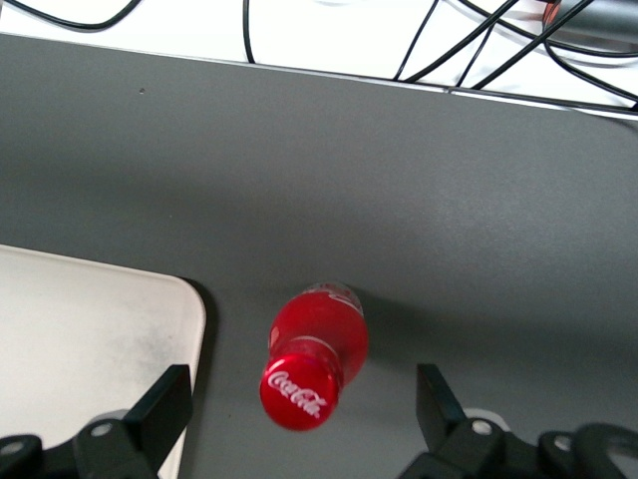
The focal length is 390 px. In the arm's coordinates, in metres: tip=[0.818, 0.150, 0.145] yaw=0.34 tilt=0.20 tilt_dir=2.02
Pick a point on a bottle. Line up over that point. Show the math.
Bottle: at (316, 343)
Where the gripper would land: (299, 372)
Offset right in the image ≈ 0.008 m
Offset up in the image ≈ 0.016 m
Image right, in the arm's axes = (cos(yaw), sin(yaw)) = (cos(0.34), sin(0.34)) = (0.943, 0.333)
Image up, in the arm's axes = (-sin(yaw), cos(yaw)) = (-0.333, 0.943)
Move = offset right · image right + offset up · image up = 0.008 · (0.943, 0.333) + 0.016 · (-0.333, 0.943) = (0.002, 0.018) m
New position = tip + move = (0.818, 0.150) + (0.002, 0.018) = (0.820, 0.168) m
Distance to move = √(0.002² + 0.018²) = 0.018 m
Lined up before the move (within 0.02 m)? 0.018 < 0.02, so yes
